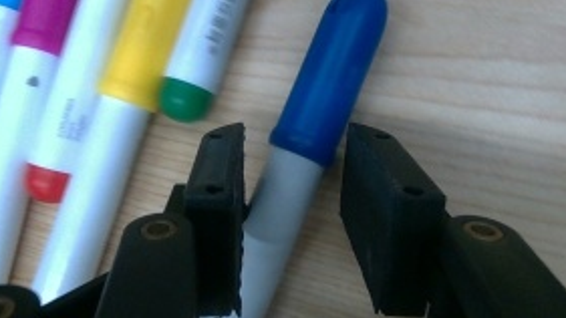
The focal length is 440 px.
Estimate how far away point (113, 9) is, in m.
0.12
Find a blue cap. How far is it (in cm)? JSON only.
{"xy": [345, 43], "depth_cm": 10.9}
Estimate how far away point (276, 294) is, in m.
0.12
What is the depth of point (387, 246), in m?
0.07
